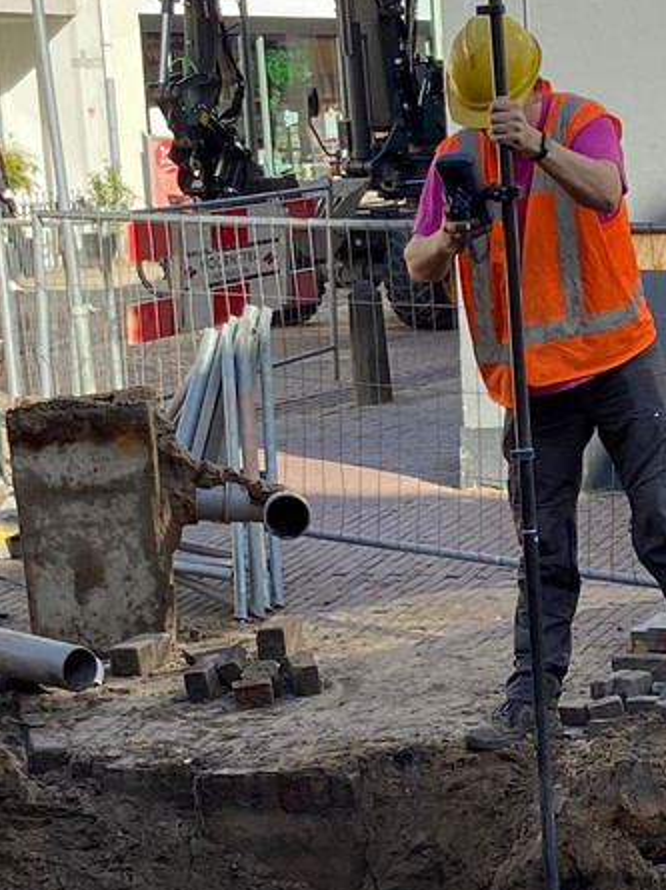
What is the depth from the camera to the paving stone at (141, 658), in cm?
723.8
